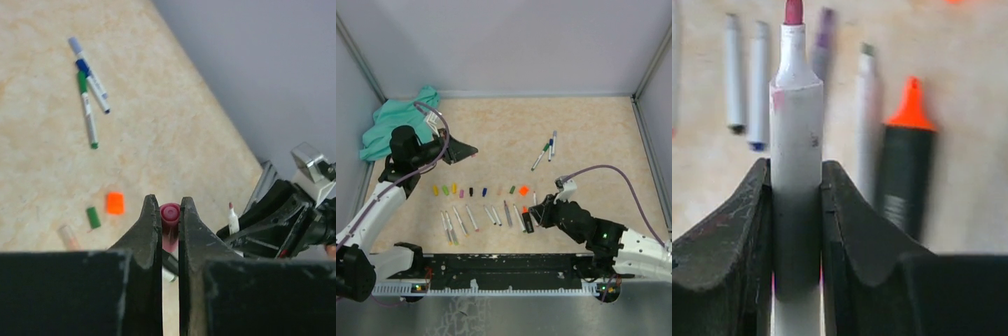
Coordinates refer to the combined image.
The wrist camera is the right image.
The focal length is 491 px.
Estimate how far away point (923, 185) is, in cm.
24.0
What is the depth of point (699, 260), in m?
0.076
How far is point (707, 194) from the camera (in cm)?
31.9
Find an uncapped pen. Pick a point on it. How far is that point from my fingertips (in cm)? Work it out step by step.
Where the fingertips would meet: pixel (802, 174), depth ≈ 14.9 cm
Uncapped pen: pixel (794, 129), depth ≈ 11.1 cm
Ahead = object depth − fingertip depth = 11.1 − 14.9 = -3.8 cm
Right of the fingertips ≈ -0.1 cm
Down from the fingertips ≈ -1.5 cm
Total distance = √(ahead² + right² + down²) = √((-3.8)² + (-0.1)² + (-1.5)²) = 4.1 cm
